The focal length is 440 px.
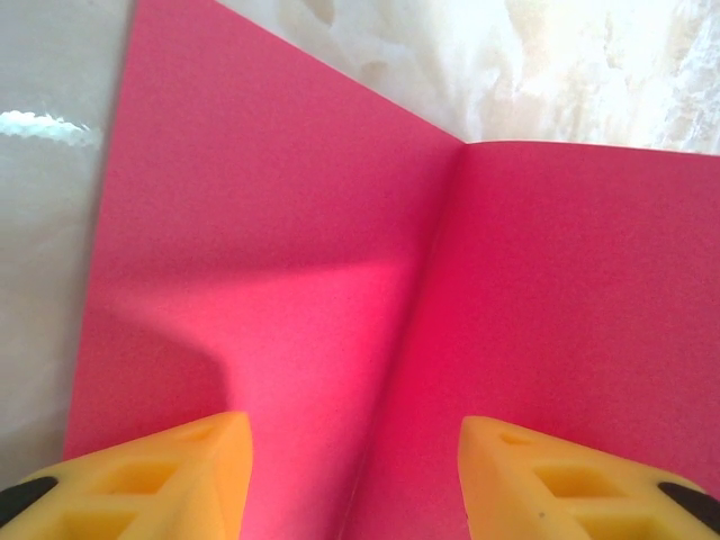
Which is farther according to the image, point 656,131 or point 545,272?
point 656,131

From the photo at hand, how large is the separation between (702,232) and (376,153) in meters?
0.067

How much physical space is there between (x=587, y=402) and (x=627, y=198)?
0.042 m

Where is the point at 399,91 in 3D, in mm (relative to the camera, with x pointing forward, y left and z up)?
(108, -12, 44)

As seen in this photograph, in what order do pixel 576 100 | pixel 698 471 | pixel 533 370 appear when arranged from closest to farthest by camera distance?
pixel 698 471 < pixel 533 370 < pixel 576 100

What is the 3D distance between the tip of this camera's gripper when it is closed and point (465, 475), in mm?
23

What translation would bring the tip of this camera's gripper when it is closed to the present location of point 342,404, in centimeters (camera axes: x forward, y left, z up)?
(3.4, 0.4, -0.4)

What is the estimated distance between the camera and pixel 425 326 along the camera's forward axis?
12.9cm

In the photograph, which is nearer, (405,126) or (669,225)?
(669,225)

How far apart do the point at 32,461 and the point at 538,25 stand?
17.2cm

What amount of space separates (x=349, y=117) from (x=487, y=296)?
0.181 ft

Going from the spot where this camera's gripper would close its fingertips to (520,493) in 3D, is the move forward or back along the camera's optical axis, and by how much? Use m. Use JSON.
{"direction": "back", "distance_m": 0.031}

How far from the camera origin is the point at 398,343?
0.445ft

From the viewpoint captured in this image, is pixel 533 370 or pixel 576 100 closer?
pixel 533 370

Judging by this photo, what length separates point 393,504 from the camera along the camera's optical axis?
5.16 inches

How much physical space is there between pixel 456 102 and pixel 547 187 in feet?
0.128

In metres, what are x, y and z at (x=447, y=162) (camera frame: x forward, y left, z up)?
(0.124, -0.026, 0.031)

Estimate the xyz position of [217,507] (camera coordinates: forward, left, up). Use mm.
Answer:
(73, 22, -39)

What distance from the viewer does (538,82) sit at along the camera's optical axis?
15.1 centimetres

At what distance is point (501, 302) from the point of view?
0.355 feet

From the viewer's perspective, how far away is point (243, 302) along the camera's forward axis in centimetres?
9.4

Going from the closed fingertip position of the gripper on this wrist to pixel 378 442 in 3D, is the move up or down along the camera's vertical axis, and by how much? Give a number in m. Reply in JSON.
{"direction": "down", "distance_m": 0.019}

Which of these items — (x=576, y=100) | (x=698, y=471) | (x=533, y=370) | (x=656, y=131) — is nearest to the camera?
(x=698, y=471)

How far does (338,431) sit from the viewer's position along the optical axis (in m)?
0.131

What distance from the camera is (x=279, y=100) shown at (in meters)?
0.085

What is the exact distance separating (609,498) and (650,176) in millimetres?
60

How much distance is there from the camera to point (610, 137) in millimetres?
215
